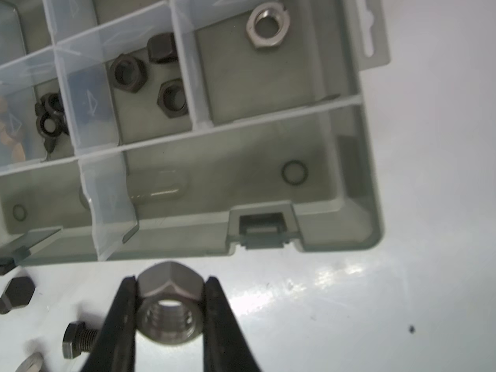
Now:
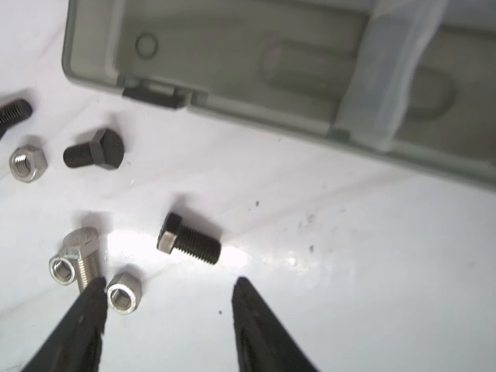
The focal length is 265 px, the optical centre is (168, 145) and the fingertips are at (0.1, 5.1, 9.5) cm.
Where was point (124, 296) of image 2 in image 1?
out of view
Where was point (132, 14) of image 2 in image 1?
[4, 197]
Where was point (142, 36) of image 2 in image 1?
[15, 208]
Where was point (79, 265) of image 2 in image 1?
out of view
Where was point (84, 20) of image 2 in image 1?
out of view
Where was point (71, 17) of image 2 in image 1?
out of view
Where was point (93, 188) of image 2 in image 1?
[28, 321]
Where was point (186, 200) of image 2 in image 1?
[83, 307]
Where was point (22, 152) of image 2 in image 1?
out of view
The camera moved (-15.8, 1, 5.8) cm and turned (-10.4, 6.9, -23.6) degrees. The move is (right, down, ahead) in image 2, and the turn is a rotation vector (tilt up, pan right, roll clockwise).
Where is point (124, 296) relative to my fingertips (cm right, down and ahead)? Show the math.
In image 1: out of view, so can't triangulate
Depth by eye: about 20.2 cm
Right of the camera: about -3.3 cm
Down from the camera: about 10.8 cm
Offset = (right, down, depth) - fingertips = (-3.3, 10.8, 20.2) - (0.1, 5.1, 9.5) = (-3.4, 5.7, 10.7) cm
Is that point where the fingertips would close? no
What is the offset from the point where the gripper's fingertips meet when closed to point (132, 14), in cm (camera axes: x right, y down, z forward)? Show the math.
In image 1: (4, 197)
Lens distortion: small
Without the rotation = (4, 197) rotated by (10.4, -6.9, 23.6) degrees = (-42, 69)
Shift in x = -42 - 132 = -174 px
Pixels from centre = -42 - 168 = -210 px
Depth = (focal length * move right - pixels from centre * move ahead) / shift = (265 * (-15.8) - (-210) * 5.8) / (-174) = (-4187 - (-1218)) / (-174) = -2969 / (-174) = 17.1 cm
Right of the camera: about -2.3 cm
Down from the camera: about -7.9 cm
Offset = (right, down, depth) - fingertips = (-2.3, -7.9, 17.1) - (0.1, 5.1, 9.5) = (-2.4, -13.0, 7.6) cm
Is that point where the fingertips would close? no
